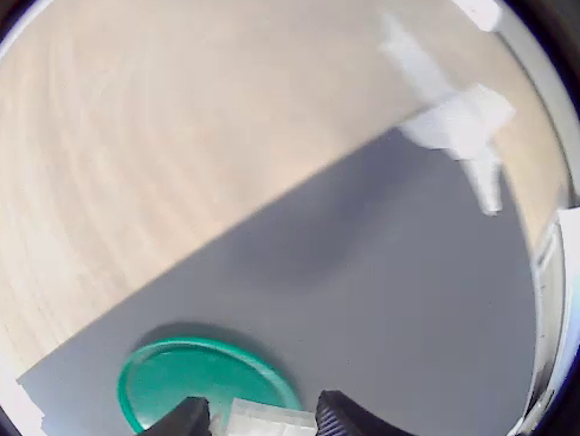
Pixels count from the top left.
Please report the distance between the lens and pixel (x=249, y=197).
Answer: 5.2 in.
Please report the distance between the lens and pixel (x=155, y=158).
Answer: 5.1 in.
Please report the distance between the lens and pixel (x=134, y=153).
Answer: 5.1 in.
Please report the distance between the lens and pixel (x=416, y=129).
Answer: 5.6 in.
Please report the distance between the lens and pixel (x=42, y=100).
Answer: 4.8 in.
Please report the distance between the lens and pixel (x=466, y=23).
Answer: 6.2 in.
